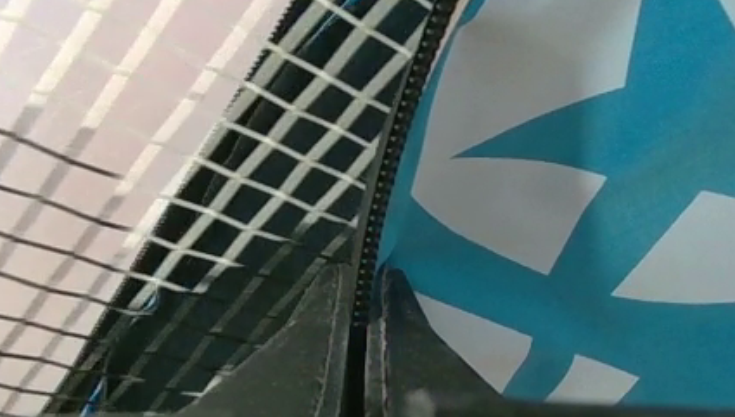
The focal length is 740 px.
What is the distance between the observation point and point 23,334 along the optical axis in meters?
0.739

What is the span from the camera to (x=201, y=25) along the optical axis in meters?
0.734

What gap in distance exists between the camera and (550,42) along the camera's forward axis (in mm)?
139

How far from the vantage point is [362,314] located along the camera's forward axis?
0.116m

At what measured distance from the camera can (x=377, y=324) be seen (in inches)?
4.31

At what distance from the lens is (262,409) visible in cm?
7.9

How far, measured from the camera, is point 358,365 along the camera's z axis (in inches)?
3.79
